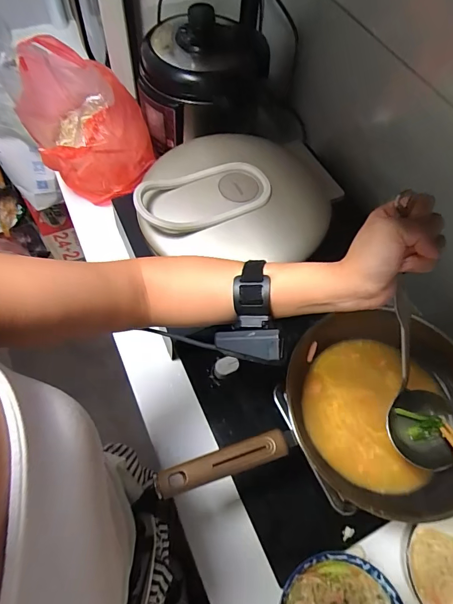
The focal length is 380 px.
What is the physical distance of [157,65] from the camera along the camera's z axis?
2.696ft

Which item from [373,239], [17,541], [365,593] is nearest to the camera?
[17,541]

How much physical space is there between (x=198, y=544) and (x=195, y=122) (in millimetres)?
811

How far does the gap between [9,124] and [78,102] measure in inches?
12.16

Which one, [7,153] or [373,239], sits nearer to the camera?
[373,239]

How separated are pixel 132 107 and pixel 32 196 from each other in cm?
63.6

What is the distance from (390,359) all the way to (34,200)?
1.249 meters

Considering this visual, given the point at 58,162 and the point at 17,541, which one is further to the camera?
the point at 58,162

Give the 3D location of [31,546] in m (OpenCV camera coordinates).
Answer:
(-0.113, 0.141, 0.218)

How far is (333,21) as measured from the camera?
887 millimetres

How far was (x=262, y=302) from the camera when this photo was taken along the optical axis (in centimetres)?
36.7

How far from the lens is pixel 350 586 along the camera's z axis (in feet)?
1.706

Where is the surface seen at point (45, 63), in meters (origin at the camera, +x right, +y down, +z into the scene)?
(-0.387, -0.512, 0.811)

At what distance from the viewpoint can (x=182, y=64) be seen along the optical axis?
0.812 m

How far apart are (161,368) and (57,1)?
1129 mm

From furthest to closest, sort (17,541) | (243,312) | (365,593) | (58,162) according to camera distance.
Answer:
(58,162) > (365,593) > (243,312) > (17,541)

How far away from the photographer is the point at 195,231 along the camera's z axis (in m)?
0.630

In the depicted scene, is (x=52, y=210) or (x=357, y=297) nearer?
(x=357, y=297)

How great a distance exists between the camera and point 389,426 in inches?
19.01

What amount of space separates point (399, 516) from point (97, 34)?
1199mm

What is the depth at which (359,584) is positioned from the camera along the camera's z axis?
0.522 meters

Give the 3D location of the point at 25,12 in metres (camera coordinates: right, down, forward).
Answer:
(-0.570, -0.821, 1.072)

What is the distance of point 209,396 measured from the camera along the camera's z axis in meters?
0.739
